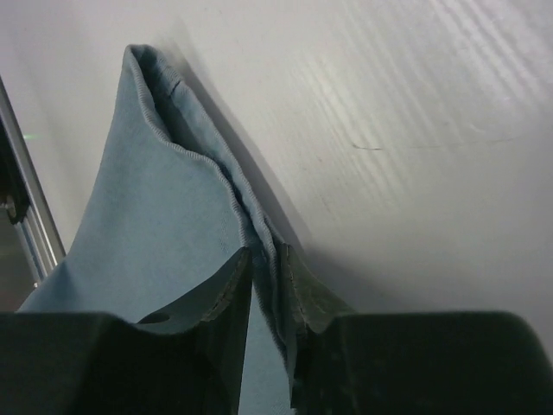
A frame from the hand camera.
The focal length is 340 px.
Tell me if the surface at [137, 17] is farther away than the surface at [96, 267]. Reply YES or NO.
NO
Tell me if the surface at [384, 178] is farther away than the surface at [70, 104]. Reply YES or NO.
NO
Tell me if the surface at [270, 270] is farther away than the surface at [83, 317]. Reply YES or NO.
YES
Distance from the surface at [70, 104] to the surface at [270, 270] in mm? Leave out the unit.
262
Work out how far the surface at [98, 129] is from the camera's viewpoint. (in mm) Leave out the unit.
277
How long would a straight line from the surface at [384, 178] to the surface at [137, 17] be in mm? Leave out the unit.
190
